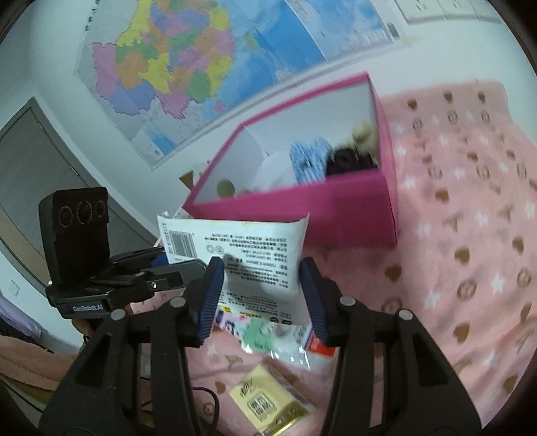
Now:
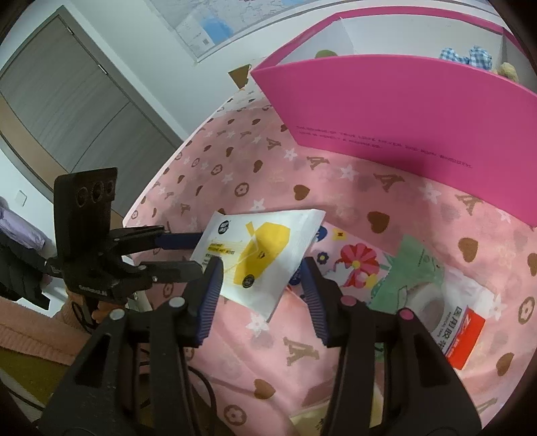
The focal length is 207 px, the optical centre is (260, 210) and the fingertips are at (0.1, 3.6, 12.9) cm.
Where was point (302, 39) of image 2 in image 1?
[215, 162]
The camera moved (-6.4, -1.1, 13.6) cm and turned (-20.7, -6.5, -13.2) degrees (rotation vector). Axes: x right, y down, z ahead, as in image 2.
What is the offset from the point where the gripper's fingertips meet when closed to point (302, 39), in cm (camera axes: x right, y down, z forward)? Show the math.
In image 1: (215, 162)
Lens distortion: too large to triangulate
Estimated depth ≈ 18.8 cm
Right of the camera ≈ 5.2 cm
Down from the camera ≈ -21.3 cm
From the fingertips = (right, down, depth) - fingertips = (5.2, -21.3, 18.8) - (0.1, 3.6, 12.9) = (5.1, -24.9, 5.9) cm
Between the fingers? no
